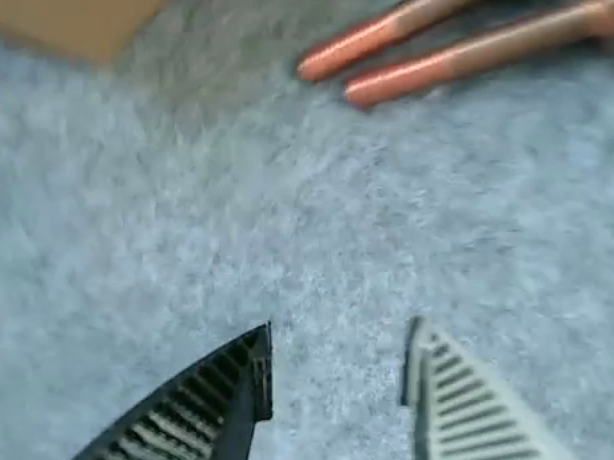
(1) what depth is the spot at x=333, y=246 at
I need it in cm. Leave out the unit.
Solution: 17.7
(2) depth from camera for the spot at x=295, y=440
I need it in cm. Leave out the unit.
Solution: 18.7
(3) Depth check: which is nearer the camera, the spot at x=523, y=420 or the spot at x=266, y=70?
Solution: spot at x=523, y=420
(4) Relative to the camera, is the spot at x=134, y=450 farther off than the spot at x=240, y=239?
Solution: no
(5) At what distance from the camera does the spot at x=256, y=364 appear in cm? Leave out the unit.
Solution: 11.7
